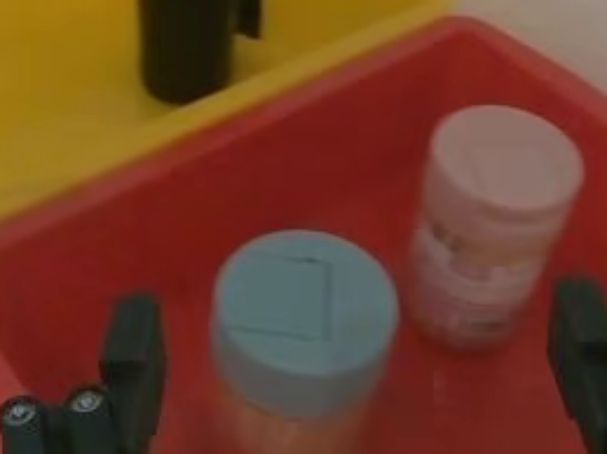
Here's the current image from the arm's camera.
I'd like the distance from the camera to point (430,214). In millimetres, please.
304 millimetres
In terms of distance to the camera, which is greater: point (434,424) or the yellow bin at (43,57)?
The yellow bin at (43,57)
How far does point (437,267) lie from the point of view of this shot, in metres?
0.313 metres
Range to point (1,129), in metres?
0.392 metres
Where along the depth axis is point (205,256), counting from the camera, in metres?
0.337 metres
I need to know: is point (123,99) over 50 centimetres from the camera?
No
